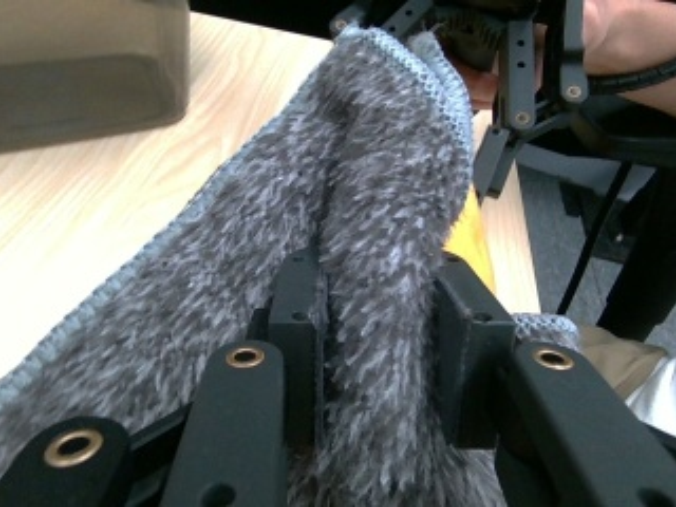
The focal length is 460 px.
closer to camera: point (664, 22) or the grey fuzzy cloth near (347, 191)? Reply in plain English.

In the depth comparison of point (664, 22) and the grey fuzzy cloth near (347, 191), the closer one is the grey fuzzy cloth near (347, 191).

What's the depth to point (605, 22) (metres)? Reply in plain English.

Seen from the camera, point (605, 22) lies at a depth of 0.28 metres.

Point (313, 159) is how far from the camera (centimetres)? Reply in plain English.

The range from the camera to point (313, 159) is 12 centimetres.

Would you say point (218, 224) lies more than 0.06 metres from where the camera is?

Yes.

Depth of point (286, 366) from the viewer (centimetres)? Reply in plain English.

Along the camera's viewing axis, point (286, 366) is 8 centimetres out.

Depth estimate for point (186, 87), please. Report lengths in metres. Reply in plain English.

Point (186, 87) has a depth from the camera of 0.34 metres.

